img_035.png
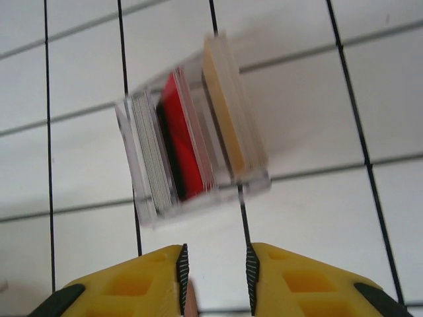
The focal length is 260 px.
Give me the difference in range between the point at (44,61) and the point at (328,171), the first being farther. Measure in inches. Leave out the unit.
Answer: 3.8
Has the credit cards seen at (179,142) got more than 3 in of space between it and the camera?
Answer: yes
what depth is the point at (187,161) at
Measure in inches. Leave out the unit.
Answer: 6.9
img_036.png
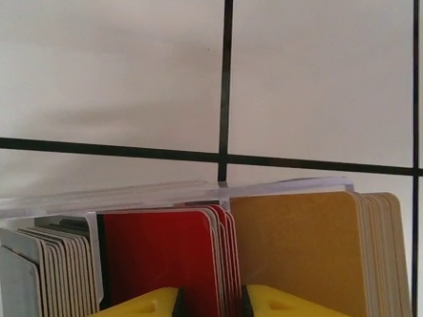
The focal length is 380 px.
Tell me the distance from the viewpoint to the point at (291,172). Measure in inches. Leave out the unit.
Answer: 6.5
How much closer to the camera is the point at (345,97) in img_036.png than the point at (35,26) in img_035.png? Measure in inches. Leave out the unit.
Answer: 5.3
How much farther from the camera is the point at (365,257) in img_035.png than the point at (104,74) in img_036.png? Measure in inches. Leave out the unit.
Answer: 1.7
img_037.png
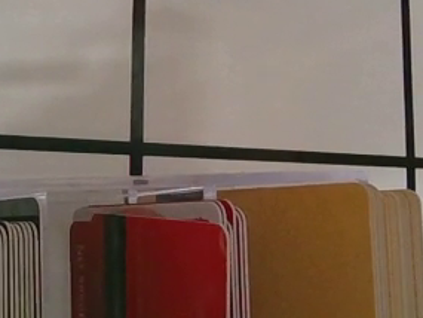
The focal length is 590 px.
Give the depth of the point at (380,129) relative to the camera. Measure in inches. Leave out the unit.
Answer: 8.1
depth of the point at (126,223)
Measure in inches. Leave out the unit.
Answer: 4.4
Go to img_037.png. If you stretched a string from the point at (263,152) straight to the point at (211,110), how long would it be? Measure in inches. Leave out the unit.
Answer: 0.8
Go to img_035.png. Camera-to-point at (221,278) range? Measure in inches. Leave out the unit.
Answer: 8.5
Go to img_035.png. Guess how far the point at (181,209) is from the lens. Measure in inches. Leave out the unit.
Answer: 9.1
